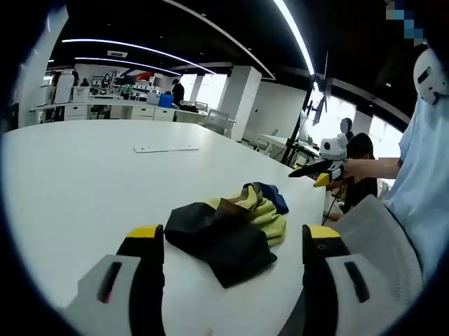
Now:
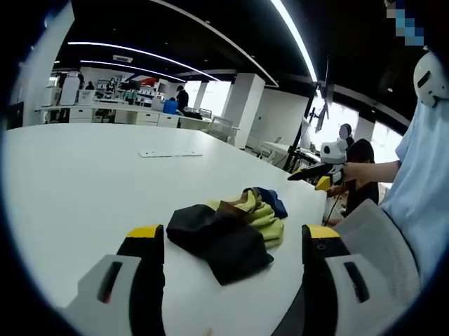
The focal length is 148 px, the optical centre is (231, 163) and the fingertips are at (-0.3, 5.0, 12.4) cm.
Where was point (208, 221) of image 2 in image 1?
[208, 221]
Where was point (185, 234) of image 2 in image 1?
[184, 235]
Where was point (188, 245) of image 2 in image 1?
[187, 247]
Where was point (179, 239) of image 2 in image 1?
[178, 241]
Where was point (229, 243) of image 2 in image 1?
[231, 243]
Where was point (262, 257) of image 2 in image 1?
[265, 257]
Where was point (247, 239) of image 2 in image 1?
[249, 238]
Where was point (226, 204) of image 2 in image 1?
[226, 202]
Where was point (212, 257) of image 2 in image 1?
[213, 258]
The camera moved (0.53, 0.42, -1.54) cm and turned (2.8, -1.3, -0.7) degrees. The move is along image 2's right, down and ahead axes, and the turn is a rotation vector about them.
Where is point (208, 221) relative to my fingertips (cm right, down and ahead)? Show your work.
Match in image 1: (208, 221)
Lens distortion: small
Corrected for the turn = (208, 221) rotated by (-2.8, 1.3, 0.7) degrees = (210, 229)
Shift in y = 229 - 221 = 8 px, too small to triangulate
Estimated depth ≈ 21.5 cm
Right of the camera ≈ -3.6 cm
Down from the camera ≈ 9.1 cm
Offset = (right, down, depth) - fingertips = (-3.6, 9.1, 21.5) - (-0.3, 5.0, 12.4) = (-3.3, 4.1, 9.1) cm
Between the fingers? no
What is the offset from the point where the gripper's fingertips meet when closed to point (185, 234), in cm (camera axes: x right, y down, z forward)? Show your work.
Match in image 1: (184, 235)
Lens distortion: too large to triangulate
Estimated depth ≈ 20.2 cm
Right of the camera ≈ -7.0 cm
Down from the camera ≈ 11.0 cm
Offset = (right, down, depth) - fingertips = (-7.0, 11.0, 20.2) - (-0.3, 5.0, 12.4) = (-6.7, 6.0, 7.8) cm
Between the fingers? no
